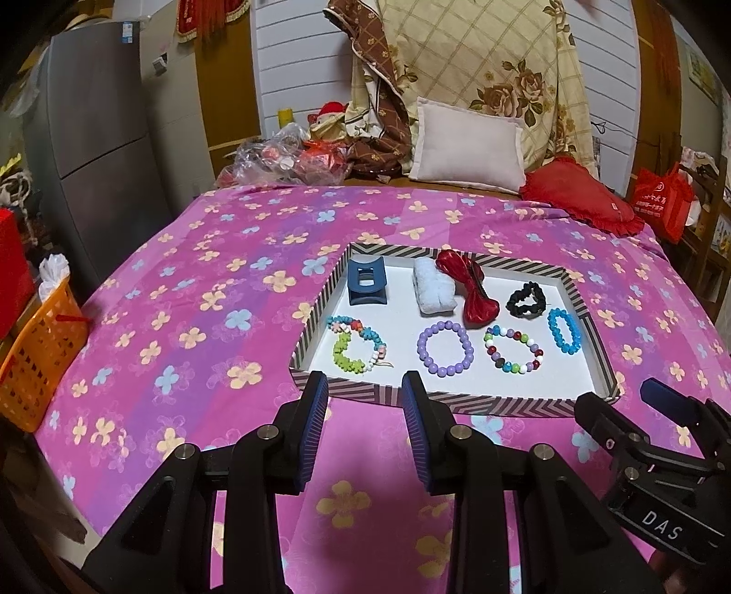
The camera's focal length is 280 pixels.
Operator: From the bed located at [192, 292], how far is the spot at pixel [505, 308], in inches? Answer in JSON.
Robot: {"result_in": 18.5}
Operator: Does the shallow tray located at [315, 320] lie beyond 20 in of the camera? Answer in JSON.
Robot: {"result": false}
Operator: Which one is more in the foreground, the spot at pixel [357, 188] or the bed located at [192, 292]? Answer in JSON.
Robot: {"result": "bed located at [192, 292]"}
